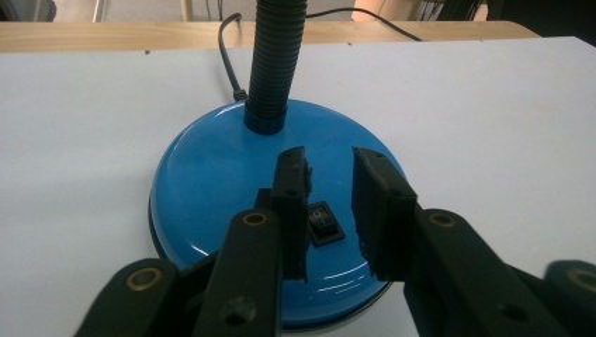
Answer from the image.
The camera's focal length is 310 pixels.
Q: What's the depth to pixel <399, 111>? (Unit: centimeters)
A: That's 25.9 centimeters.
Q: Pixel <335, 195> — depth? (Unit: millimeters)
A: I'd estimate 151 millimeters.
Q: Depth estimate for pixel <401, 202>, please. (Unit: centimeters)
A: Pixel <401, 202> sits about 7.8 centimeters away.
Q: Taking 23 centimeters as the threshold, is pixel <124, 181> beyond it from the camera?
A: nope
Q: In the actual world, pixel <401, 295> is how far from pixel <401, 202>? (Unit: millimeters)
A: Estimated: 91 millimeters.
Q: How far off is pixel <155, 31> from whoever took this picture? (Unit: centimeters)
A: Roughly 32.3 centimeters.
